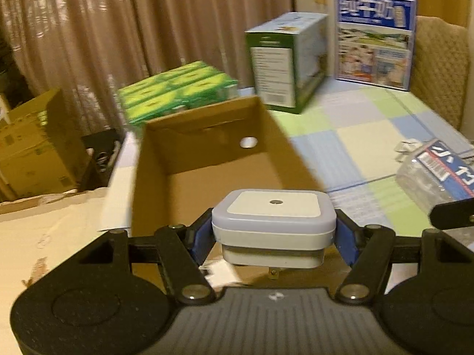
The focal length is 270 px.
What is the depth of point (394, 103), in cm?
67.5
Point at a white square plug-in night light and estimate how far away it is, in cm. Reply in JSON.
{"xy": [273, 220], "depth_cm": 11.7}
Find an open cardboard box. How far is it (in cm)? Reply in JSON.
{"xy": [196, 171], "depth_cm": 51.3}
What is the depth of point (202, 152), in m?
0.499
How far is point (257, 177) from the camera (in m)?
0.490
